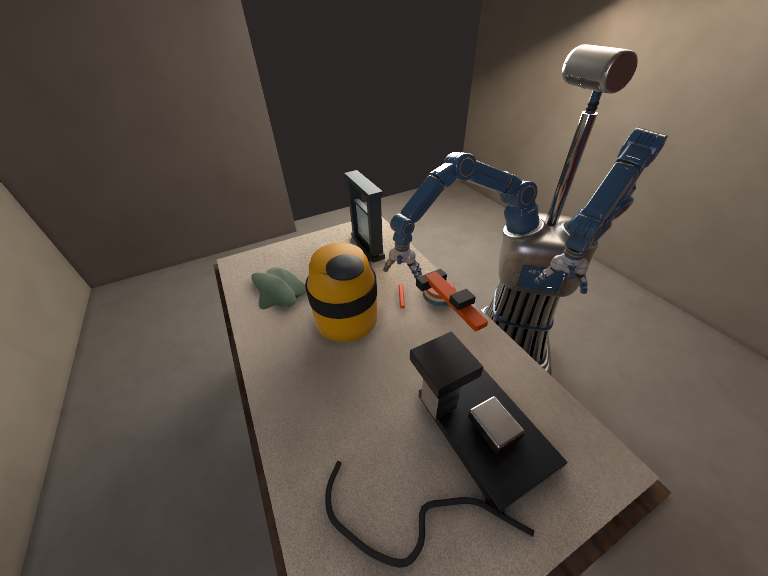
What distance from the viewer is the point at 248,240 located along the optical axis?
313.6 centimetres

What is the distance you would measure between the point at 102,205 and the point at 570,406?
321.3 cm

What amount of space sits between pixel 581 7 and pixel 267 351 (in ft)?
10.044

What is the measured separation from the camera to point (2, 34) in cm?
178.7

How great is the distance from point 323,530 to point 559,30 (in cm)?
339.0

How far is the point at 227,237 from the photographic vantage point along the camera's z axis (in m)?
3.024

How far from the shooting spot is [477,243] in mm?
3064

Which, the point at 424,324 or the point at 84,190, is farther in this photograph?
the point at 84,190

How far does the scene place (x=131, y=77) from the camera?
2.117 meters

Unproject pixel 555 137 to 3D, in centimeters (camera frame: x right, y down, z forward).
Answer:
(146.4, -128.5, 277.4)

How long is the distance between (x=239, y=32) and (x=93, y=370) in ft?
8.092

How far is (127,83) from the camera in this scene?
2125 mm

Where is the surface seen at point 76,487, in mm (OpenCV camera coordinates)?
(-1513, 982, 1599)

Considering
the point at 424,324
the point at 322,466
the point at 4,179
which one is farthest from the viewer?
the point at 4,179

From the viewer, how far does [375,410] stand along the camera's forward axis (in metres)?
1.057

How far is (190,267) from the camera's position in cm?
292.0

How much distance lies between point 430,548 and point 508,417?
387 millimetres

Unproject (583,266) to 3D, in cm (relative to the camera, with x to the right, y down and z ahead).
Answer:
(64.0, -6.9, 104.2)

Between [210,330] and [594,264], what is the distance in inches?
122.91

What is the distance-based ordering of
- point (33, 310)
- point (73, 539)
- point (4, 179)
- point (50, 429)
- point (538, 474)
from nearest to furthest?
point (538, 474) → point (73, 539) → point (50, 429) → point (33, 310) → point (4, 179)

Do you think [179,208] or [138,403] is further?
[179,208]

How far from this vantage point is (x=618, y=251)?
2618mm

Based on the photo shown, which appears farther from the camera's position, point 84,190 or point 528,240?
point 84,190
